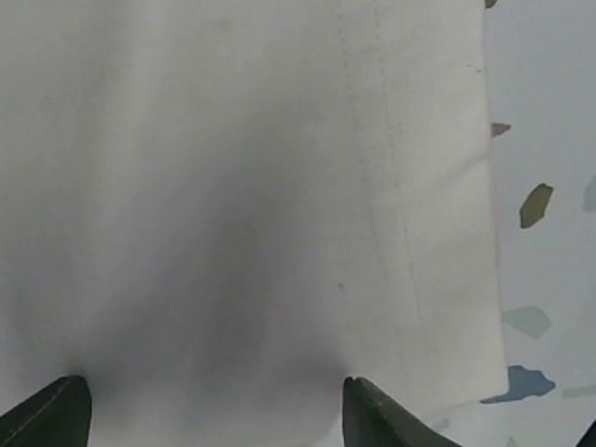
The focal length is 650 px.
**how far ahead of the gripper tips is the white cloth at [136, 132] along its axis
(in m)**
Something like 0.021 m.

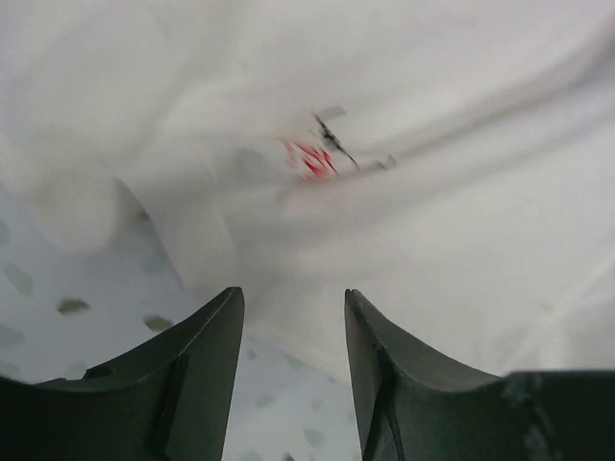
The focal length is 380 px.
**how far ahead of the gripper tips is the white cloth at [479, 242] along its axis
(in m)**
Something like 0.056 m.

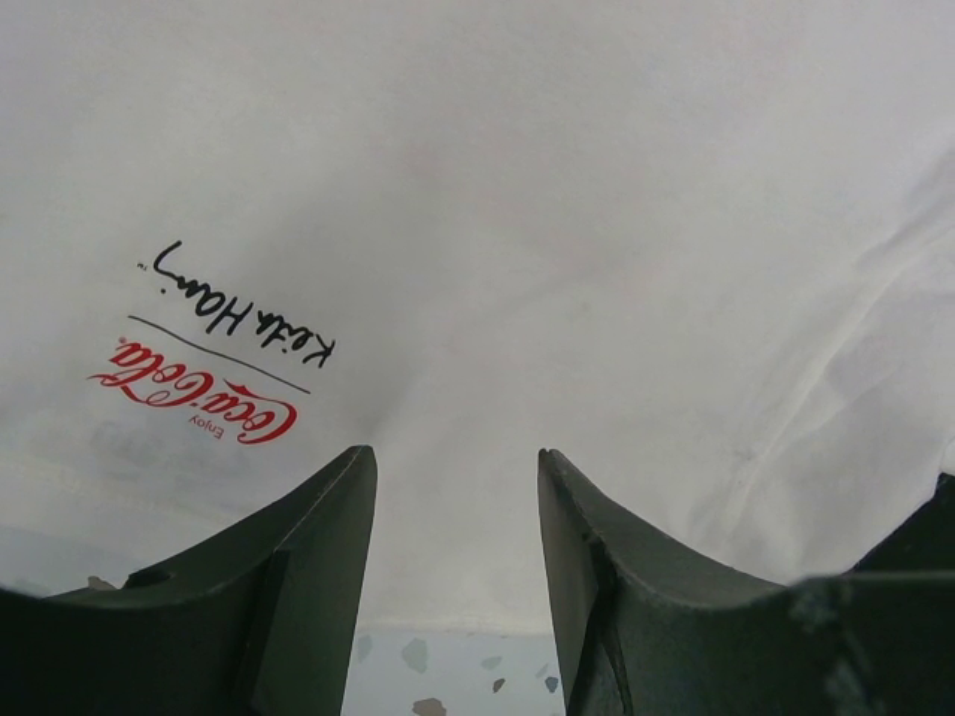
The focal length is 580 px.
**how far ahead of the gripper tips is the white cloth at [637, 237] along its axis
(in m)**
Something like 0.096 m.

